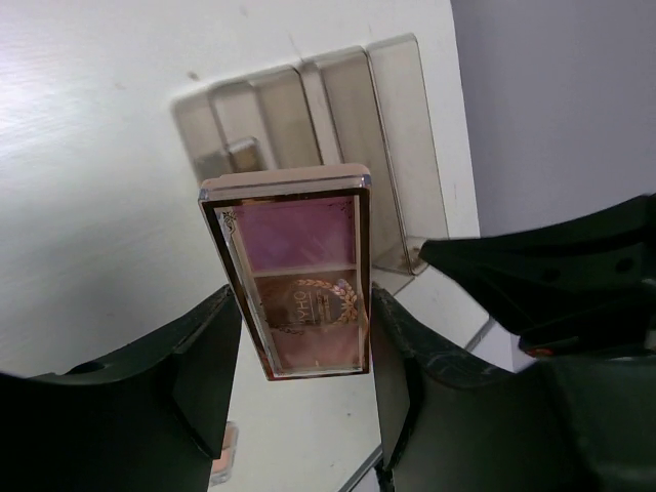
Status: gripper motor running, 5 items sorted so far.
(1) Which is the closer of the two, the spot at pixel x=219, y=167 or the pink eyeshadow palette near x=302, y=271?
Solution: The pink eyeshadow palette near x=302, y=271.
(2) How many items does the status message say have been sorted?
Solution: 5 items
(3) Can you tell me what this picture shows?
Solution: A dark gripper holds a small makeup palette above a white surface, where a clear compartment tray lies and another dark pointed object reaches in from the right.
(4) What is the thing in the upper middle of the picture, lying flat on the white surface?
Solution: A clear plastic tray with compartments
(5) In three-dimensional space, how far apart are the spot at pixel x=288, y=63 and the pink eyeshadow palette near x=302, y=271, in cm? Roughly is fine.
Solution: 28 cm.
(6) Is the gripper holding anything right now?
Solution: Yes, it is holding a small makeup palette with a clear lid and pink, purple and brown shades.
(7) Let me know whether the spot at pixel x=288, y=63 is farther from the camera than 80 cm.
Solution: No.
